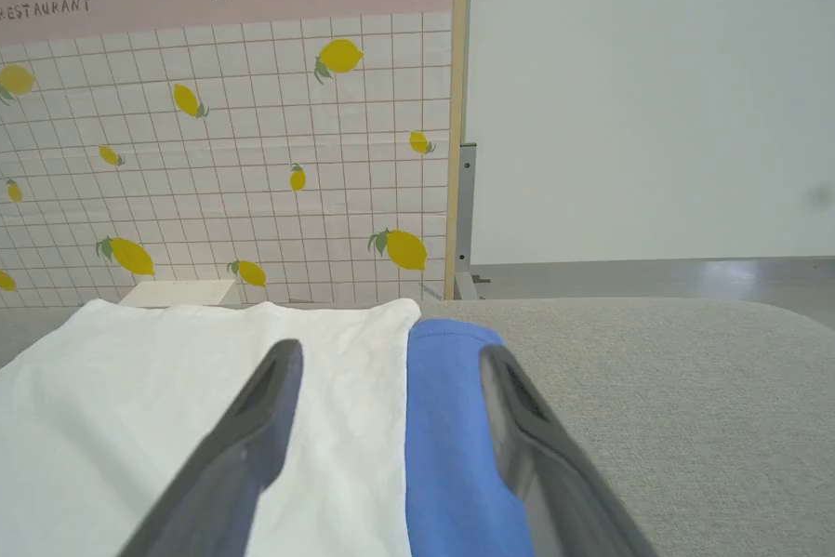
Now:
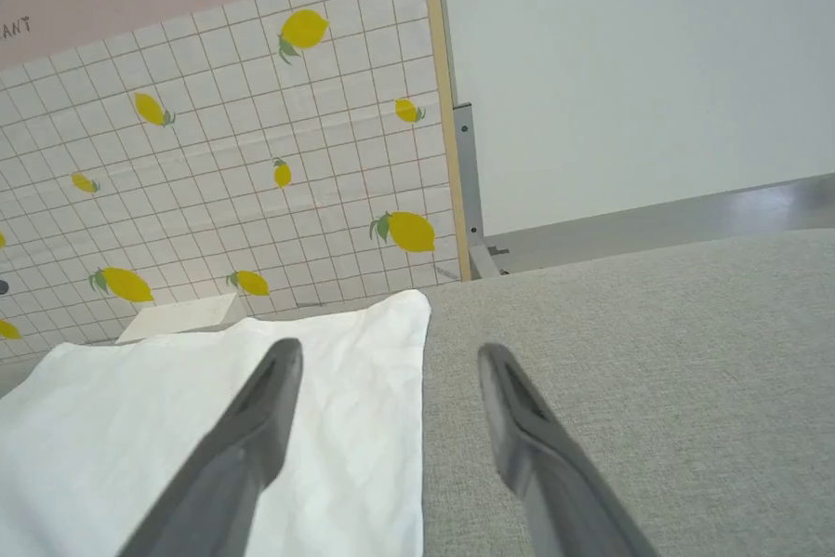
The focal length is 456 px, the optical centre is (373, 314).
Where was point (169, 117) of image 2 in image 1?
[203, 110]
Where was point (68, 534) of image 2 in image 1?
[119, 446]
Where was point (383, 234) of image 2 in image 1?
[380, 248]
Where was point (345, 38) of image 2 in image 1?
[375, 70]
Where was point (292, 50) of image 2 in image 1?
[326, 72]
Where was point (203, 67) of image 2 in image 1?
[243, 72]
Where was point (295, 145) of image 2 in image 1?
[314, 155]
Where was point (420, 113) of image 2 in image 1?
[431, 147]
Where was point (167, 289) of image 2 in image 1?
[169, 267]
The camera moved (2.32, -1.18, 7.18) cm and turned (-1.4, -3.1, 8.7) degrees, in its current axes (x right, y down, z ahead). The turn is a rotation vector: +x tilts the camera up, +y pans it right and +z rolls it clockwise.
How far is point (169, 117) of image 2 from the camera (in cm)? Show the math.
Match in image 1: (203, 110)
Lens distortion: small
With the camera's turn undone = (203, 110) rotated by (1.4, 3.1, -8.7) degrees = (200, 127)
Disparity in x = 200 − 169 = 31 px
Pixels from centre = 200 − 373 = -173 px
Depth = (focal length × move right − pixels from centre × move ahead) ÷ disparity = (456 × 2.32 − (-173) × 7.18) ÷ 31 = (1057.92 − (-1242.14)) ÷ 31 = 2300.06 ÷ 31 = 74.2 cm
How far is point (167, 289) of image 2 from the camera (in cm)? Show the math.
Match in image 1: (169, 267)
Lens distortion: small
With the camera's turn undone = (169, 267) rotated by (1.4, 3.1, -8.7) degrees = (192, 286)
Disparity in x = 192 − 167 = 25 px
Pixels from centre = 192 − 373 = -181 px
Depth = (focal length × move right − pixels from centre × move ahead) ÷ disparity = (456 × 2.32 − (-181) × 7.18) ÷ 25 = (1057.92 − (-1299.58)) ÷ 25 = 2357.5 ÷ 25 = 94.3 cm
